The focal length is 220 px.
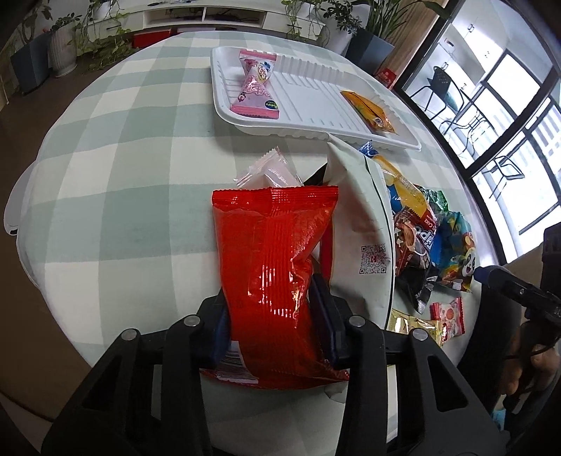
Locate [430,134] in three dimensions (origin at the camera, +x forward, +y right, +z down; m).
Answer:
(0.383, 0.373, -0.215)

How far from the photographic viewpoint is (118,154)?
14.7 cm

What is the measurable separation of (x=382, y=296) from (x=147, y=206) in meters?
0.161

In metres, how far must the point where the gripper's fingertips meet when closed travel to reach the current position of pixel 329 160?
0.085

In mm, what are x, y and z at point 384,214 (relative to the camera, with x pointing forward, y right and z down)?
(112, 63, -6)

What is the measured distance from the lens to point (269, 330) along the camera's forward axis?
0.257 ft

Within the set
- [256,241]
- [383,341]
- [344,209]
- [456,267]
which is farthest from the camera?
[456,267]

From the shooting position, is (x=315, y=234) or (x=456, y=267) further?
(x=456, y=267)

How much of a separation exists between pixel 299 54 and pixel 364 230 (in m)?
0.441

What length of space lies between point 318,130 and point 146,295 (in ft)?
0.618

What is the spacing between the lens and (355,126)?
0.258m

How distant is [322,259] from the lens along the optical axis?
0.137m

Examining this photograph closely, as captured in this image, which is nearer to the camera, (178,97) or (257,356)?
(257,356)

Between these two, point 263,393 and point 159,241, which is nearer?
point 263,393

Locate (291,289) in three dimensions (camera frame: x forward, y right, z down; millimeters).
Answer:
(87, 7, 27)

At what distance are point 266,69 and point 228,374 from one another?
0.937 ft

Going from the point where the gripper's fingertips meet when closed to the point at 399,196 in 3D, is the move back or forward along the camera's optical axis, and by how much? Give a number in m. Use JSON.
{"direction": "forward", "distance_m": 0.043}

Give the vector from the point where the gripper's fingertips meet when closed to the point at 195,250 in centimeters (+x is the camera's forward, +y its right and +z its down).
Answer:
(0.2, -5.1, -1.8)

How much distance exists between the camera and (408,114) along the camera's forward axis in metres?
0.384

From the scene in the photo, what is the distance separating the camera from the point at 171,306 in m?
0.113

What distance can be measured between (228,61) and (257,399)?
372 millimetres

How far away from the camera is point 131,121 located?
0.166m

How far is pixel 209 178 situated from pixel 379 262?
0.133 metres

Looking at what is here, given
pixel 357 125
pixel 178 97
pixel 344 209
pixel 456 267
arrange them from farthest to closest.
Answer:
pixel 357 125 → pixel 178 97 → pixel 456 267 → pixel 344 209

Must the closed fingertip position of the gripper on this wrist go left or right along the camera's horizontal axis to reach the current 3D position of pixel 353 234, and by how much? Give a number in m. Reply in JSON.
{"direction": "right", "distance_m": 0.047}

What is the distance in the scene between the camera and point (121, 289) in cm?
10.7

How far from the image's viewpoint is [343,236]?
127 millimetres
